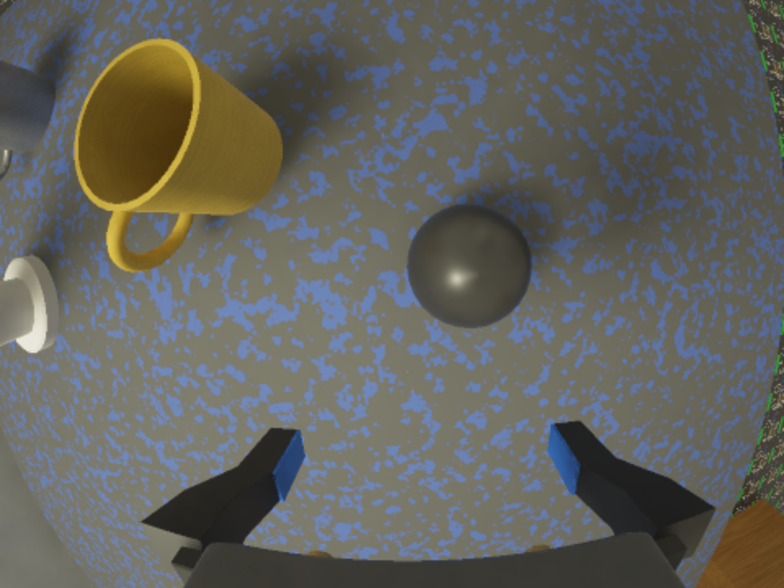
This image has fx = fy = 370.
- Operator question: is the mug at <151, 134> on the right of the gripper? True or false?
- false
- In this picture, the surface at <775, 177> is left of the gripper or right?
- right
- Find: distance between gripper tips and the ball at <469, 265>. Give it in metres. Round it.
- about 0.08 m
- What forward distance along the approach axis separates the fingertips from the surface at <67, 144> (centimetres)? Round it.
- about 12 cm
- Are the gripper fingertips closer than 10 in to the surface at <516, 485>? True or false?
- true
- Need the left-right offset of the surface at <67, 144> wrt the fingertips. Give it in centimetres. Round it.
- left: 31 cm
